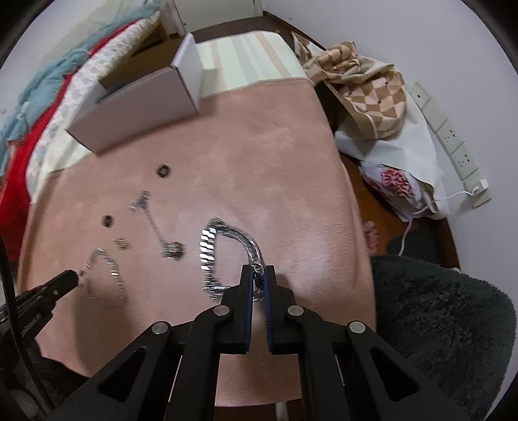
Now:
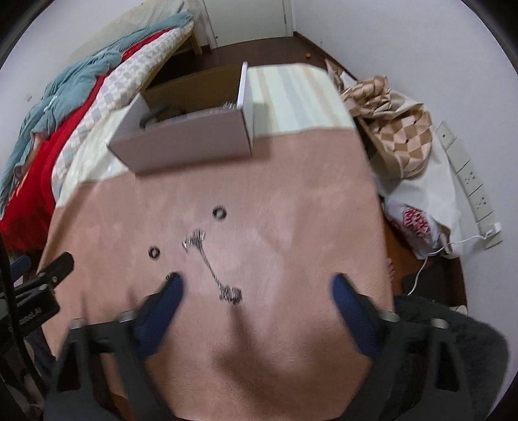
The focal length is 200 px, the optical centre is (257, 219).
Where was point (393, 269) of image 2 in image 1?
[376, 233]
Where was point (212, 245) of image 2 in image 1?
[157, 203]
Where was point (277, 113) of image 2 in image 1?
[226, 74]
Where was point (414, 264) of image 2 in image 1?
[399, 227]
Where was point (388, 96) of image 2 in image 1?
[356, 60]
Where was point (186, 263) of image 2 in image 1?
[134, 224]
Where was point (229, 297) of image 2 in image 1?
[170, 252]
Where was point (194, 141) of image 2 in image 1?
[140, 108]
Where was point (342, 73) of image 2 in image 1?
[309, 43]
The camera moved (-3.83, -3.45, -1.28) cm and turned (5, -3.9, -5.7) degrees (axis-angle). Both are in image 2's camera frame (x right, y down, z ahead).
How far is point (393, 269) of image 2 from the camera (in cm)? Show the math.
Same point in image 1: (376, 233)
Lens distortion: too large to triangulate
Depth by eye ≈ 52.5 cm
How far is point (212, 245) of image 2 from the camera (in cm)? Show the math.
Same point in image 1: (157, 203)
Lens distortion: too large to triangulate
Depth by eye ≈ 19.2 cm
